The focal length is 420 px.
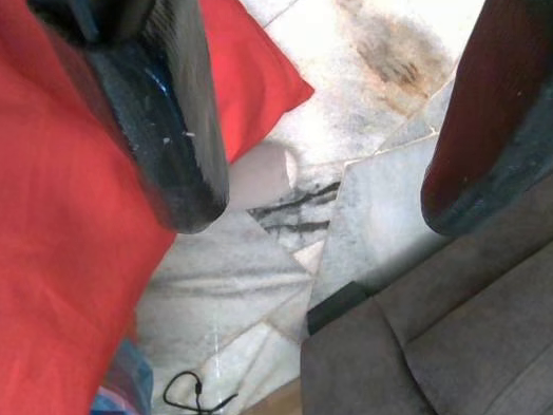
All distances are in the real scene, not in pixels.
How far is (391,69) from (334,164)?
176 millimetres

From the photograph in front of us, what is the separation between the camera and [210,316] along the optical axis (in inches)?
32.41

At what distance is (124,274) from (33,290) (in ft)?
0.27

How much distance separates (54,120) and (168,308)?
1.751 feet

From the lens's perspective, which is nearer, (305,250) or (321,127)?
(321,127)

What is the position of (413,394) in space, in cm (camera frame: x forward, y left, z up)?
(57.9, -19.7, -27.0)

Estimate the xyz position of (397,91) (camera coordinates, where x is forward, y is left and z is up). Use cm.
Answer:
(67.0, -19.6, 18.8)

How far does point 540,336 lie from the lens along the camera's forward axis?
496 millimetres

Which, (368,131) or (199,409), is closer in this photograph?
(368,131)

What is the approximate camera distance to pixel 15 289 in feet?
0.93

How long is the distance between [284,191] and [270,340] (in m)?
0.39

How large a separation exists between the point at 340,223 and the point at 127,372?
1.415ft

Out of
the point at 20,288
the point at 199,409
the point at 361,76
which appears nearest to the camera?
the point at 20,288

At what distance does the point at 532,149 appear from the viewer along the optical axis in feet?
0.21

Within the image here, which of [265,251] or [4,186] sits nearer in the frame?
[4,186]

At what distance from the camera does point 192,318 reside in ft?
2.69

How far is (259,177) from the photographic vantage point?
2.137 feet

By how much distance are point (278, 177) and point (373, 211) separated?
227 millimetres

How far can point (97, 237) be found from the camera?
0.35 meters

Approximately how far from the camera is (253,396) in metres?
0.96

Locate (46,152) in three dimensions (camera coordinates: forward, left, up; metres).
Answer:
(0.323, 0.175, 0.042)

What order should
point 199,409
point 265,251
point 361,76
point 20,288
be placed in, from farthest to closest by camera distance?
point 199,409, point 265,251, point 361,76, point 20,288

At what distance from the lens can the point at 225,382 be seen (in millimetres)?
917
